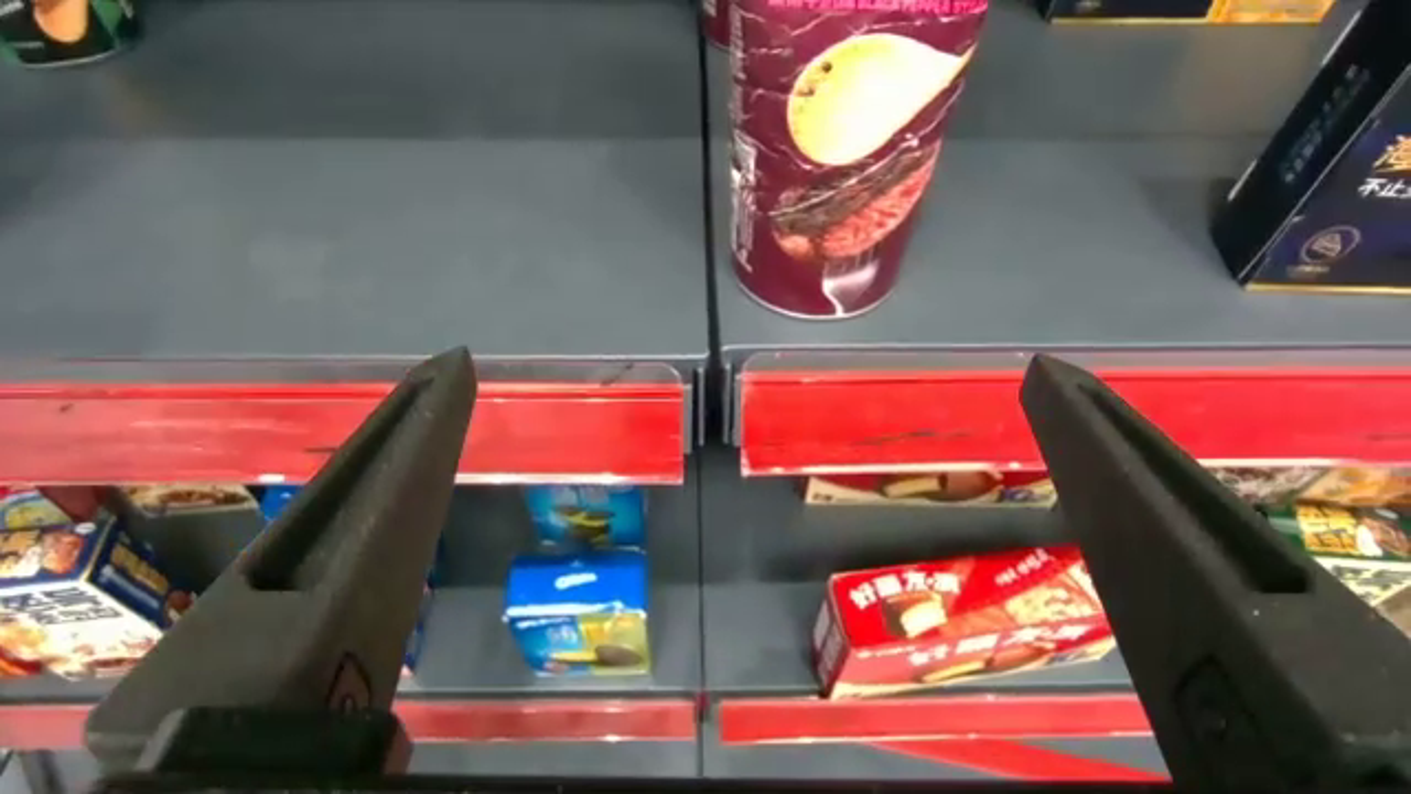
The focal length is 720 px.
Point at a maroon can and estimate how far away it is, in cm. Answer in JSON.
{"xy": [849, 144], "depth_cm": 21.2}
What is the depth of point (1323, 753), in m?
0.06
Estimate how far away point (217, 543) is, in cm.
60.9
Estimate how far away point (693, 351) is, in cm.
26.1
